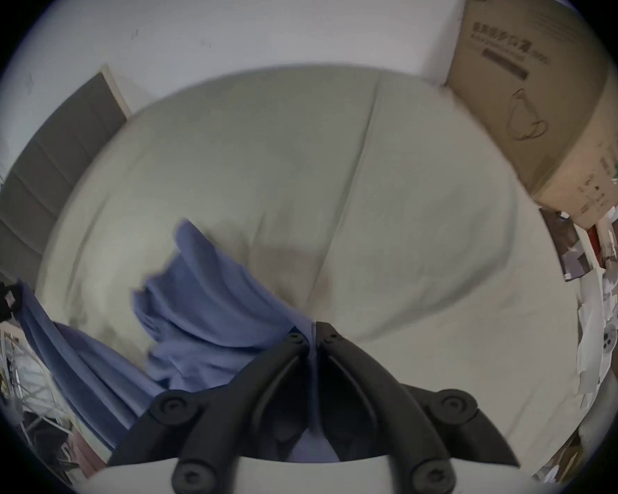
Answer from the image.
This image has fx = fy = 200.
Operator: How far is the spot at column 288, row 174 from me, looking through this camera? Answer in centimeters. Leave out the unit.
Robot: 25.0
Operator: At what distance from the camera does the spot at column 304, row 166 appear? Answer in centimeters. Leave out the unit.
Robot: 25.5
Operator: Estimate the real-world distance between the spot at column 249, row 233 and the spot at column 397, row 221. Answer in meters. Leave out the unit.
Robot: 0.168
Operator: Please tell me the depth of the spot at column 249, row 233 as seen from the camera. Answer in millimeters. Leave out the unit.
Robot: 216
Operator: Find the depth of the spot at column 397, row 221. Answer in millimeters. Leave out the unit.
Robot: 211
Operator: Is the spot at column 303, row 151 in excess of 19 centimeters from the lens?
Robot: yes
